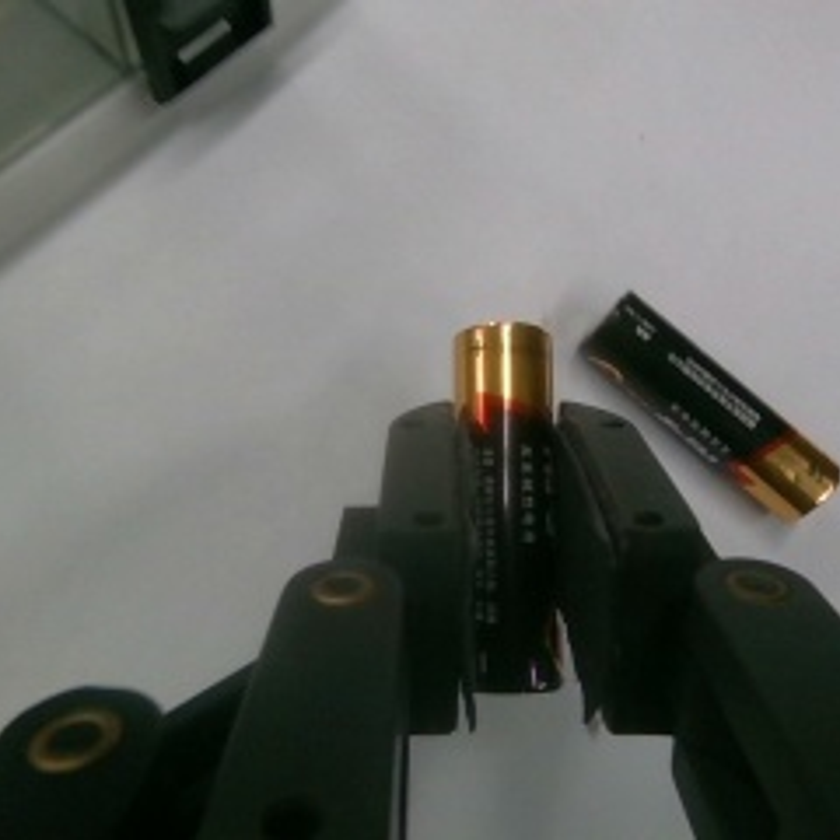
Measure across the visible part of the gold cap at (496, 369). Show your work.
Real size ≈ 1.3 cm
Edge pixels: (456, 369), (551, 369)
Apparent size = 551 − 456 = 95 px
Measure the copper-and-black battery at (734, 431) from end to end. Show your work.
Real size ≈ 4.9 cm
Edge pixels: (605, 322), (819, 503)
Apparent size = √((819 − 605)² + (503 − 322)²) = 280 px
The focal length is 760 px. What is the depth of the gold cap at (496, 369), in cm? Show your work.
Depth = focal length × real size ÷ apparent size = 760 × 1.3 ÷ 95 = 10.4 cm
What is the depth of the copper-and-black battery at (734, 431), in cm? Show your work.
Depth = focal length × real size ÷ apparent size = 760 × 4.9 ÷ 280 = 13.3 cm
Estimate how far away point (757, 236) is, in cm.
16.1
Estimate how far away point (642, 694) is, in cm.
7.7
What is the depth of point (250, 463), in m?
0.124
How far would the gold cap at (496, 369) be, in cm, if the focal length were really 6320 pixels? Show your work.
Depth = focal length × real size ÷ apparent size = 6320 × 1.3 ÷ 95 = 86.5 cm
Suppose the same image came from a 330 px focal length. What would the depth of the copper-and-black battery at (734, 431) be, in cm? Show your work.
Depth = focal length × real size ÷ apparent size = 330 × 4.9 ÷ 280 = 5.8 cm
